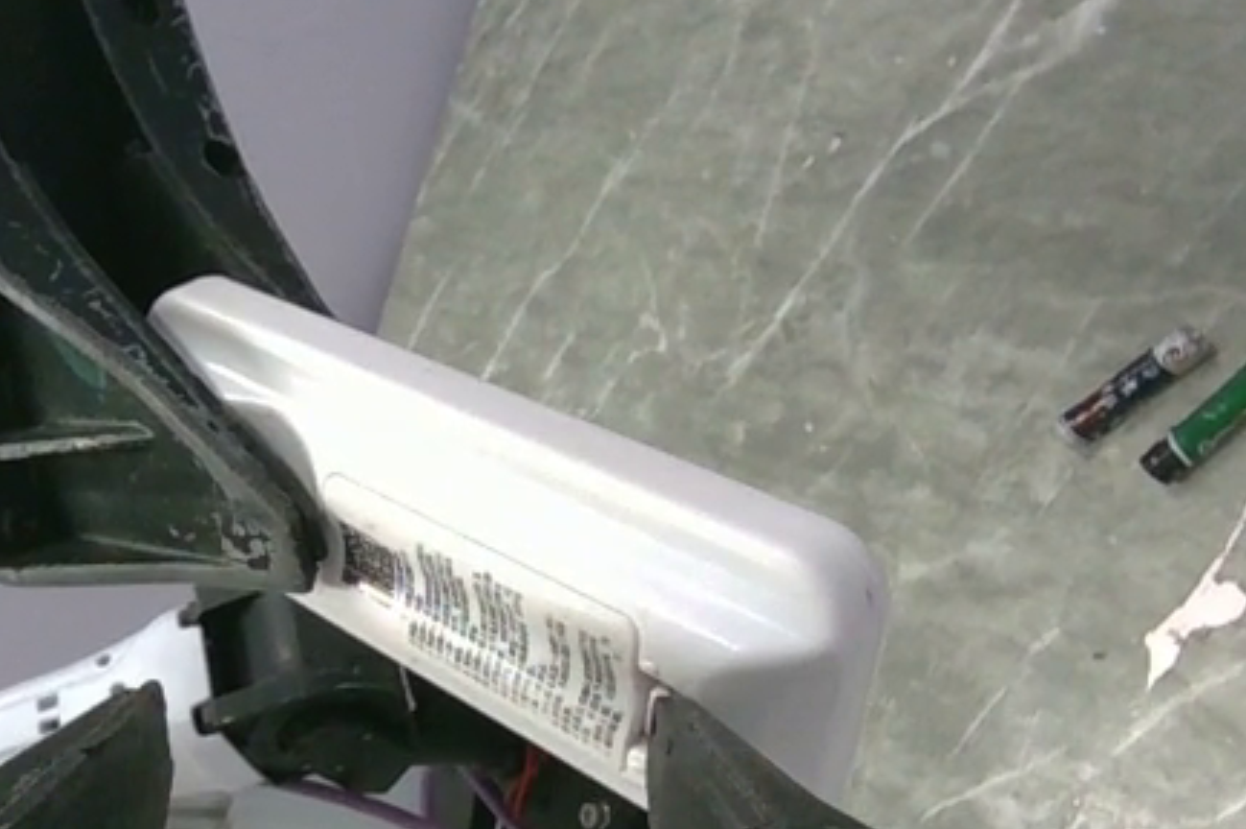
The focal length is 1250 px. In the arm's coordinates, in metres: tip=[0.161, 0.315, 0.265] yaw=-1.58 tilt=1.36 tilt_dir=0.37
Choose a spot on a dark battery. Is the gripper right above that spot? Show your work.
Dark battery: at (1178, 352)
Where the gripper would land: (583, 735)
Offset right in the picture ≈ -0.032 m (as if seen from straight overhead; perspective puts the point's pixel right of the landing spot)
Offset up in the picture ≈ 0.118 m
Picture right, in the arm's axes = (cos(yaw), sin(yaw)) = (cos(-1.58), sin(-1.58)) = (-0.009, -1.000)
Picture up, in the arm's axes = (-sin(yaw), cos(yaw)) = (1.000, -0.009)
Move = offset right · picture right + offset up · picture up = -0.032 · (-0.009, -1.000) + 0.118 · (1.000, -0.009) = (0.118, 0.031) m
Goal = tip + move = (0.161, 0.315) + (0.118, 0.031) = (0.279, 0.346) m
Distance to move = √(0.118² + 0.031²) = 0.122 m
Lined up (within 0.02 m)? 0.122 ≥ 0.02, so no
